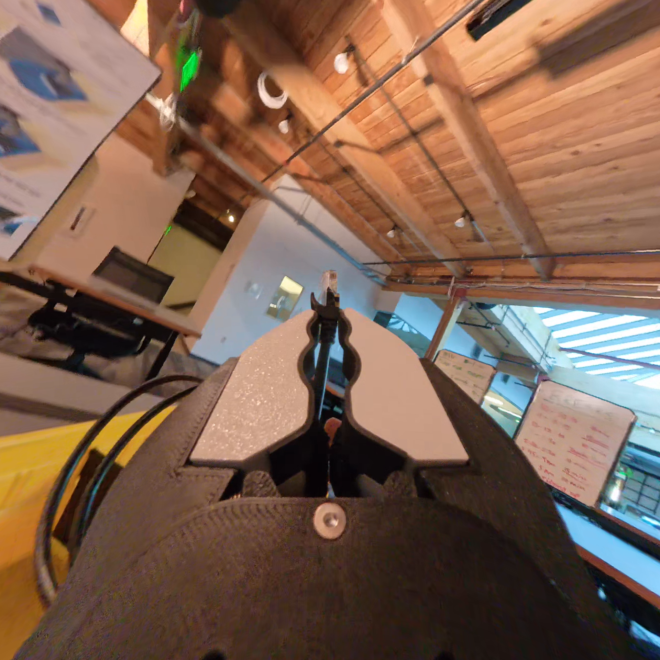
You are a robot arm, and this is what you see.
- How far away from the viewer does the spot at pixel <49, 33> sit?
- 16.3 inches
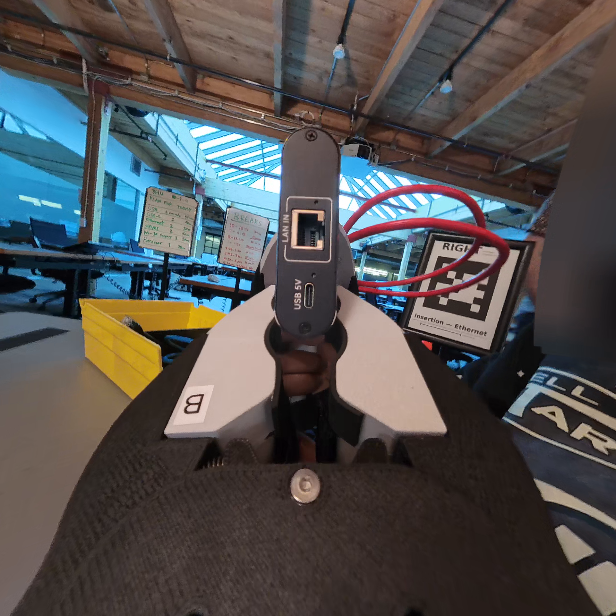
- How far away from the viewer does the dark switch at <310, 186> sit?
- 3.7 inches
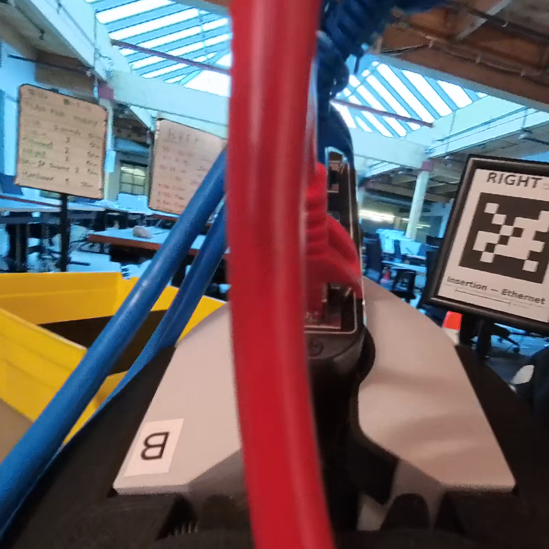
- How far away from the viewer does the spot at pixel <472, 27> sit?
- 145.8 inches
